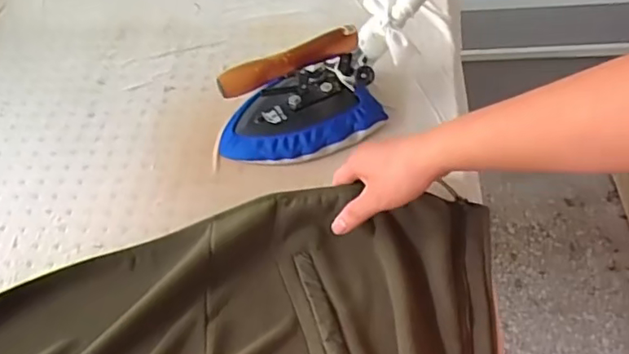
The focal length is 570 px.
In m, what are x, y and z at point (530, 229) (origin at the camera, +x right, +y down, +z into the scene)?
(0.619, 0.151, 1.626)

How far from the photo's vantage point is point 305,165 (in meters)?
0.68

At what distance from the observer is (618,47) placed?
1.50 meters

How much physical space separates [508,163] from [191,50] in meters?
0.52

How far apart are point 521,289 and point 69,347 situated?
125.2cm

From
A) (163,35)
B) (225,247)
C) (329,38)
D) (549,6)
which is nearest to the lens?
(225,247)

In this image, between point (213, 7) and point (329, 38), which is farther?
point (213, 7)

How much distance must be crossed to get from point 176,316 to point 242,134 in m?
0.24

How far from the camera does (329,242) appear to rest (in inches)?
23.60

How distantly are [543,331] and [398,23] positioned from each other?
1087mm

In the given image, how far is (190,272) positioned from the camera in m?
0.57

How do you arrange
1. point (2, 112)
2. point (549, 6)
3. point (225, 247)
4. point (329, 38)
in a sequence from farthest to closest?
point (549, 6) → point (2, 112) → point (329, 38) → point (225, 247)

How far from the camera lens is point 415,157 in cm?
52.8

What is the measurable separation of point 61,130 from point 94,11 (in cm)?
24.8

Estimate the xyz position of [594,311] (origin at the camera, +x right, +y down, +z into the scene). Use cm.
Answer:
(72.9, 35.1, 147.5)

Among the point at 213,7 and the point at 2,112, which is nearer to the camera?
the point at 2,112

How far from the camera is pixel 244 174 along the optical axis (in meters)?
0.69

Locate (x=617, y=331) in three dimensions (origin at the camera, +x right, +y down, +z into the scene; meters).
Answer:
(0.768, 0.392, 1.438)

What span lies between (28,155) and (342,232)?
1.432 feet

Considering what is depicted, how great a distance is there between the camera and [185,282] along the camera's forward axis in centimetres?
56.8

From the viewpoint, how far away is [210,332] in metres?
0.56

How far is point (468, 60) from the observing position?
4.974 feet

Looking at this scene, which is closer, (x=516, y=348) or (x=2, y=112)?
(x=2, y=112)
